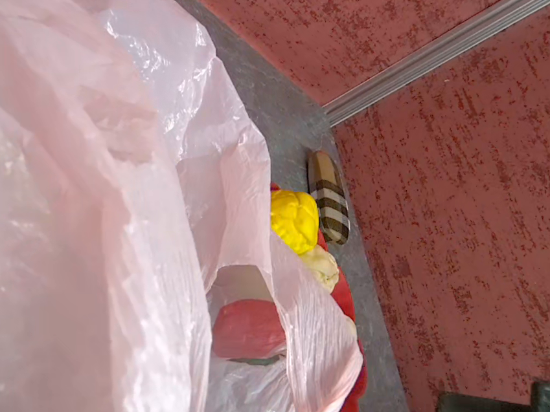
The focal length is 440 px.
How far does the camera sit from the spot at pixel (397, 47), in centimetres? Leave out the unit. 91.6
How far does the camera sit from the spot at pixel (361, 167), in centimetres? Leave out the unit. 97.8
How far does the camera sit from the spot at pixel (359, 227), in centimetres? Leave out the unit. 95.5
